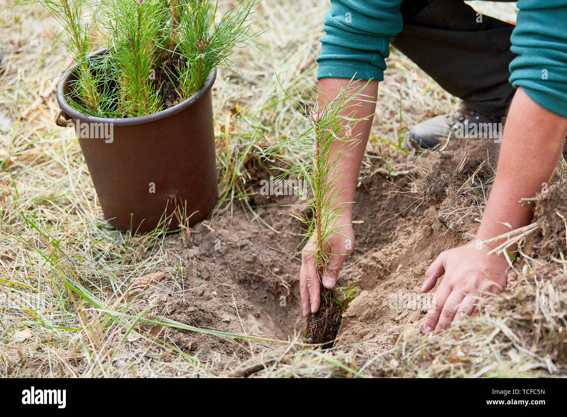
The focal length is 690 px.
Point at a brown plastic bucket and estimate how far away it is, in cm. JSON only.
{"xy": [149, 160], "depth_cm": 121.3}
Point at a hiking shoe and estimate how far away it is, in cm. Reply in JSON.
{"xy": [455, 128], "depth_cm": 142.3}
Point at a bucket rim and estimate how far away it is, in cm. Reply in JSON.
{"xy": [126, 120], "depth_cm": 115.9}
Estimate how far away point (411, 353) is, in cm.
98.2
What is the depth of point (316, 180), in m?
1.004
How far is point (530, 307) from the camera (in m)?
0.936
